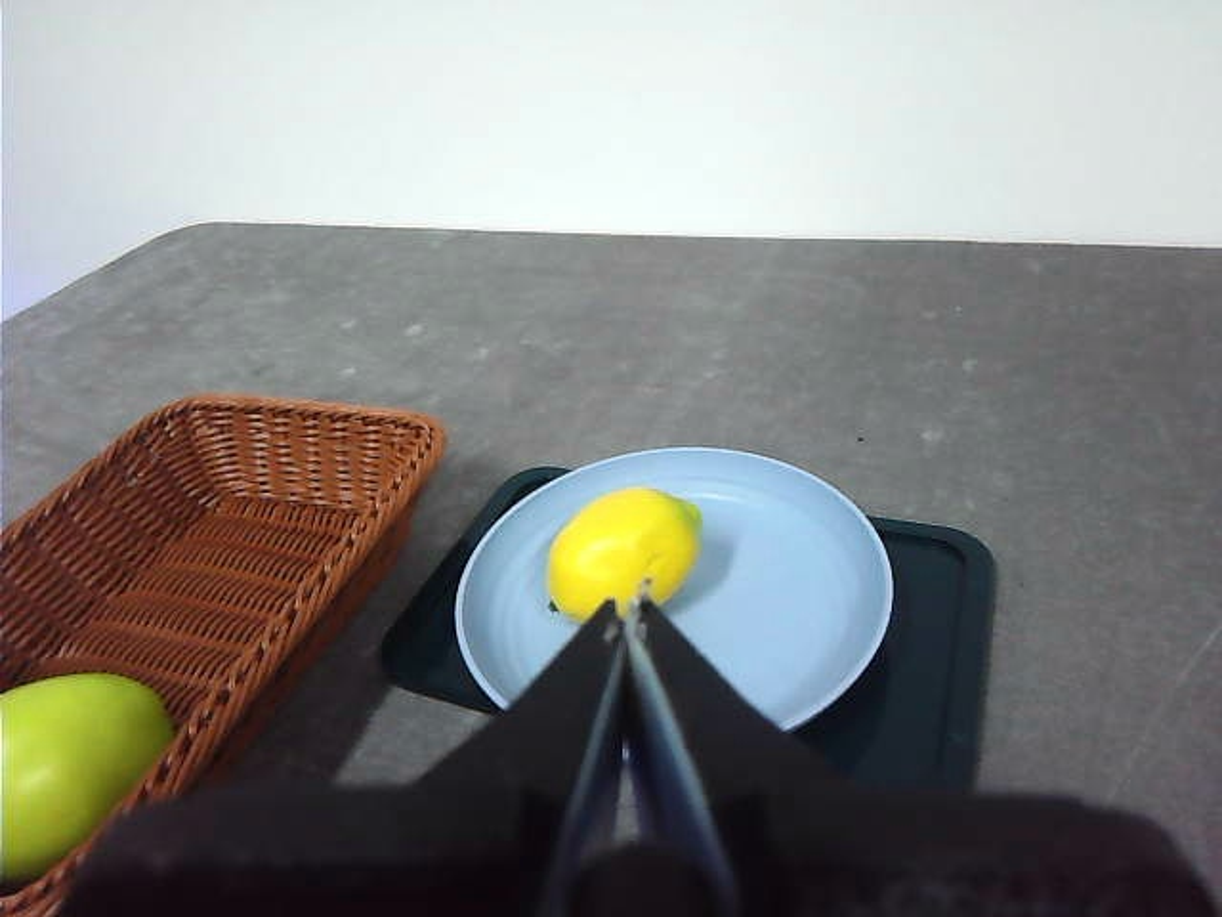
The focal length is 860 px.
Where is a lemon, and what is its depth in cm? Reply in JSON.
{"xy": [634, 539], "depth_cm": 37.8}
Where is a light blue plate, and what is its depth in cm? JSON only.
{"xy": [783, 602], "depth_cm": 40.3}
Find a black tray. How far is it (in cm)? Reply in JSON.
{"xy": [902, 726], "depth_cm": 34.8}
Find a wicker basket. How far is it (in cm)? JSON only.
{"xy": [201, 558], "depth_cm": 48.6}
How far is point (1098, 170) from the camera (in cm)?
63.5
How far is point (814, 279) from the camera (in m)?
0.68
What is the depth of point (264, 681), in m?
0.34
